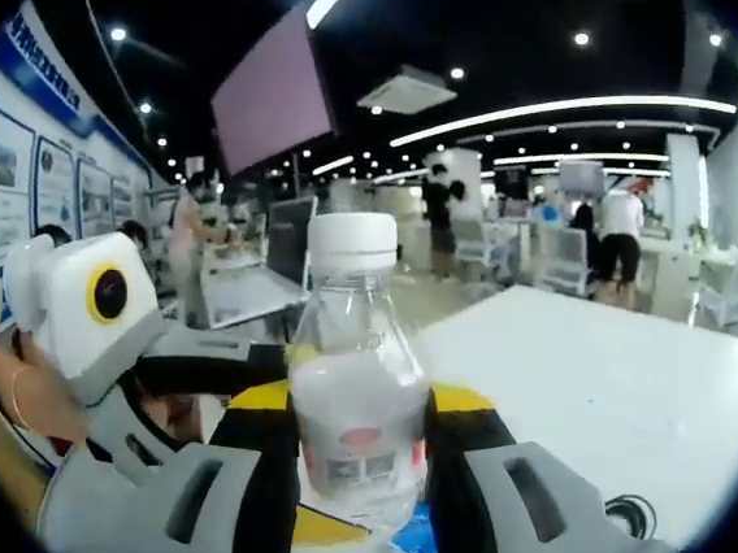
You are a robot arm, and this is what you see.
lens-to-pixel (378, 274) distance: 9 centimeters
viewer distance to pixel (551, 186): 409 centimeters
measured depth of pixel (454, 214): 295 centimeters
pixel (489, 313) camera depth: 83 centimeters
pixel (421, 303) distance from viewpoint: 318 centimeters
